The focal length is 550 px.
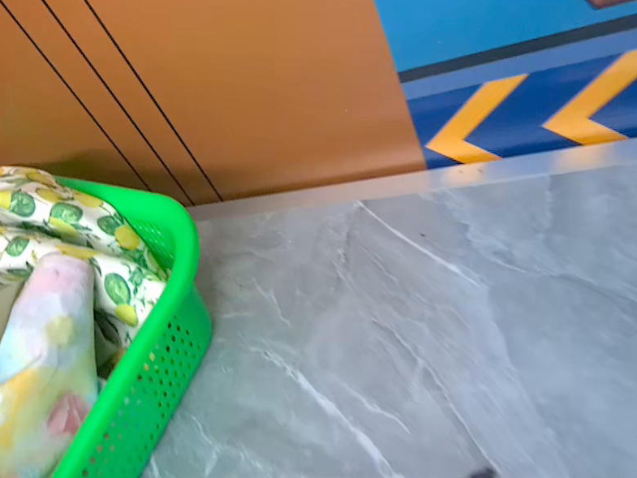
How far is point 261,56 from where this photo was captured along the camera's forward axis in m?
0.406

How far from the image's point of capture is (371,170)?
1.601 feet

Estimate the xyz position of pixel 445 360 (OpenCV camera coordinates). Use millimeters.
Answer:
(73, 68, 358)

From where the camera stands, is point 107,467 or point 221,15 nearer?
point 107,467

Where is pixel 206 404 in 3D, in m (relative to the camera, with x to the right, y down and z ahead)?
(-0.084, 0.111, 0.397)

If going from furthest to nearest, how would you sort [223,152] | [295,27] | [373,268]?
[223,152], [373,268], [295,27]

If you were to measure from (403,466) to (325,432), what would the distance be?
0.051m

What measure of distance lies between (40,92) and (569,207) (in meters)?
0.436

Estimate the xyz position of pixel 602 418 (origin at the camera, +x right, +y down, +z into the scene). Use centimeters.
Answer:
(14.0, 8.4, 31.5)

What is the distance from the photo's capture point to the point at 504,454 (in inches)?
12.58

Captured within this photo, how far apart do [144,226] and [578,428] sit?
299mm

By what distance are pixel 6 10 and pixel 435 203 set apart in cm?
36.7

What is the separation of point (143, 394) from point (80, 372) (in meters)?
0.042

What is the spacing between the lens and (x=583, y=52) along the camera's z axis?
0.380 metres

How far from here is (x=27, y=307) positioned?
0.333 m

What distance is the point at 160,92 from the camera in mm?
446

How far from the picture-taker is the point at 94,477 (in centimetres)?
32.4

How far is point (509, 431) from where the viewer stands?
0.325 metres

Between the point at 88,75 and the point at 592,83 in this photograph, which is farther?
the point at 88,75

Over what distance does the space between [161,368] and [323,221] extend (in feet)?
0.564

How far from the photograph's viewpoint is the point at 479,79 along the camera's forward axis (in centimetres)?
40.5

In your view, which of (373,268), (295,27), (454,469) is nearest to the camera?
(454,469)

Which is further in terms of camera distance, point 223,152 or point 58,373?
point 223,152
